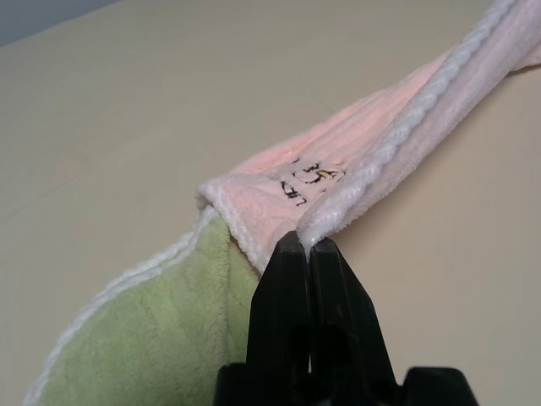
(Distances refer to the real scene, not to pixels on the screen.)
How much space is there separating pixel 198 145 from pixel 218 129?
0.03 m

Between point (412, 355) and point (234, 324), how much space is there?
9.0cm

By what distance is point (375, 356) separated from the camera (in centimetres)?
6.6

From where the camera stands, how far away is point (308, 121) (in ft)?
1.05

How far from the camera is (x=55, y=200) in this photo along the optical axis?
0.30 metres

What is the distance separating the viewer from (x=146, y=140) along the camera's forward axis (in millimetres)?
347

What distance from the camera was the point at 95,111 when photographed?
41.5 cm

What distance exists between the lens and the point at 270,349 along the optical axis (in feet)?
0.22

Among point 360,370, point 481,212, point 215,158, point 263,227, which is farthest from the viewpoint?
point 215,158

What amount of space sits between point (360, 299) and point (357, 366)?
20 millimetres

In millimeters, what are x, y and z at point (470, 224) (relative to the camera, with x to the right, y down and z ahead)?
(122, 12, 203)

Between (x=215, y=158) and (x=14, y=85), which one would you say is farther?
(x=14, y=85)

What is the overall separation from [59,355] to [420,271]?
0.618 ft

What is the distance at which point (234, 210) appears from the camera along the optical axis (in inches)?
6.11

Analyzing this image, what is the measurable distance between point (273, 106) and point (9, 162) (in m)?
0.30

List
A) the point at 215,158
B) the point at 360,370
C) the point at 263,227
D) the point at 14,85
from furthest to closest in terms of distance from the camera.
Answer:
the point at 14,85, the point at 215,158, the point at 263,227, the point at 360,370

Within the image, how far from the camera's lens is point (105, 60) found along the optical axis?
1.734ft

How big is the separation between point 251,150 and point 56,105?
0.32 meters

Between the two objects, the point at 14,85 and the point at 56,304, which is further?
the point at 14,85

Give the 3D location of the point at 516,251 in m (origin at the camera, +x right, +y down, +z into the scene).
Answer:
(0.138, 0.026, 0.186)

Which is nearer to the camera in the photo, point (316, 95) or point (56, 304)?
point (56, 304)

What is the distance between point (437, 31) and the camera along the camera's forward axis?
0.40 m

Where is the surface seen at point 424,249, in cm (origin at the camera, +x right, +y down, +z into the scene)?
(9.3, 2.7, 20.1)
